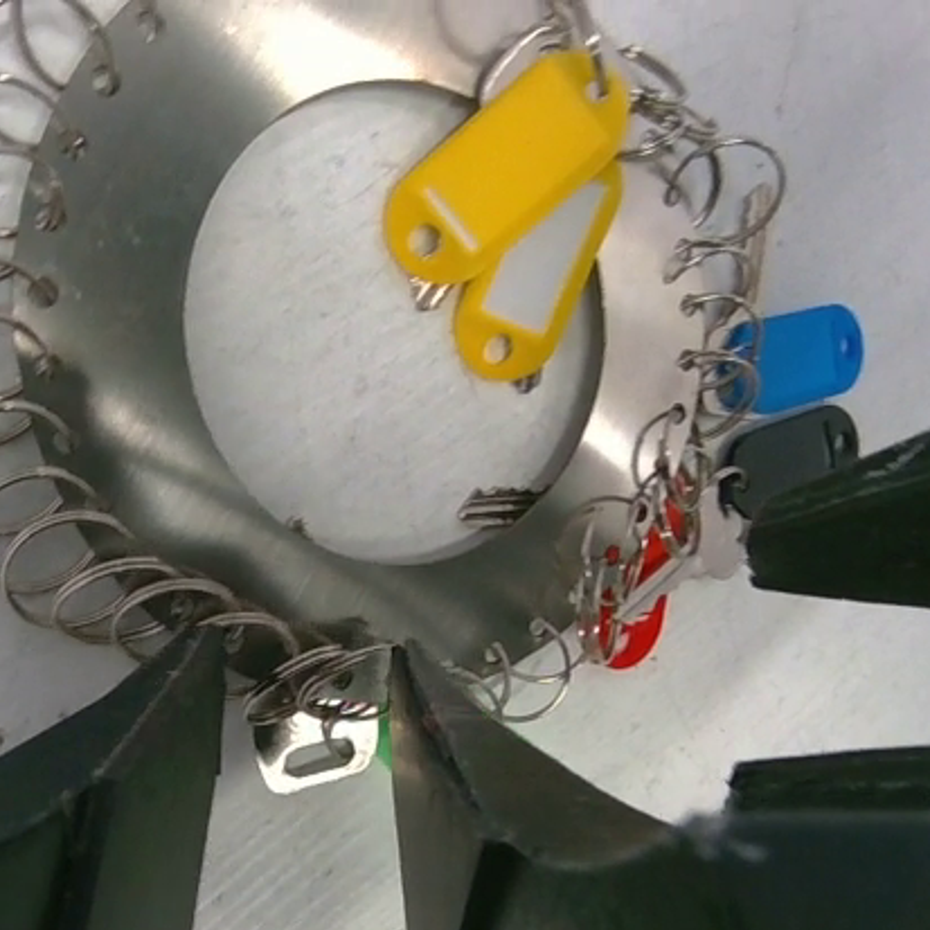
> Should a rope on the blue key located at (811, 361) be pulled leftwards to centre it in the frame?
yes
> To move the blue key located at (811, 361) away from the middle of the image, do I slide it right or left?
right
